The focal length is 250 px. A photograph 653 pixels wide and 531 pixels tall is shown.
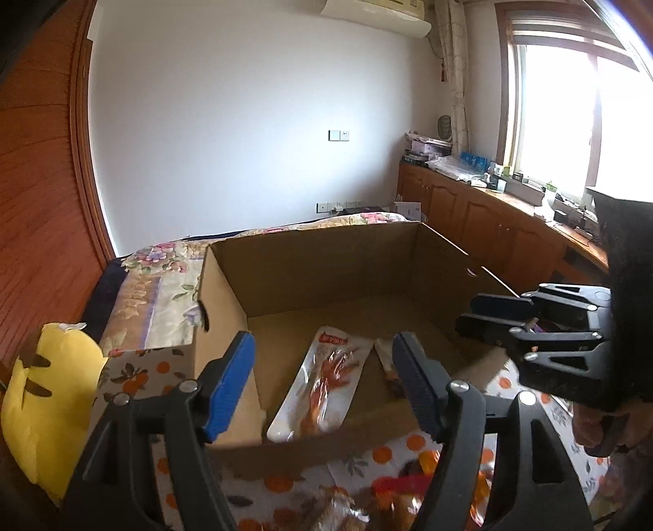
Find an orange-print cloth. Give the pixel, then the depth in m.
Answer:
(139, 372), 0.245 m

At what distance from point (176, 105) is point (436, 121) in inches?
86.33

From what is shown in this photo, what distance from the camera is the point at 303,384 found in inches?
10.06

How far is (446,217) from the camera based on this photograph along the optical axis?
1.657 m

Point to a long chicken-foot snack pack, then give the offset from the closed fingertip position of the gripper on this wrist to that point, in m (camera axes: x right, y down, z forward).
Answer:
(327, 388), offset (0.003, 0.091, 0.116)

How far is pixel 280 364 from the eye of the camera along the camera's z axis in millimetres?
286

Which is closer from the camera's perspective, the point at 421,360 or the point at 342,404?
the point at 421,360

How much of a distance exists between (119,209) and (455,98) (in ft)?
9.162

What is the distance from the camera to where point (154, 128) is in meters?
1.247

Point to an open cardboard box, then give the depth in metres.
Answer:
(327,266), 0.346 metres

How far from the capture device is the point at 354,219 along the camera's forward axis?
1.265 metres

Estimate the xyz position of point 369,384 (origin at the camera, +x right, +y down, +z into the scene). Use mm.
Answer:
(51, 128, 258)

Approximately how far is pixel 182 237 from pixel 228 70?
52.54 inches

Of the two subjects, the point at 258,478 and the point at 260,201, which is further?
the point at 260,201

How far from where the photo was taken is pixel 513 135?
4.209 ft

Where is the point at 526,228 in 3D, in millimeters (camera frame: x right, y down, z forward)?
(1101, -232, 1027)

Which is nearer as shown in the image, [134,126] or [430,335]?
[430,335]

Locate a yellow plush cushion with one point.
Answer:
(45, 409)

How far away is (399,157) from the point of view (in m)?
2.014

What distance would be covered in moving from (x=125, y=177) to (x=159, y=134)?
41.7cm

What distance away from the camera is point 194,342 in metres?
0.157
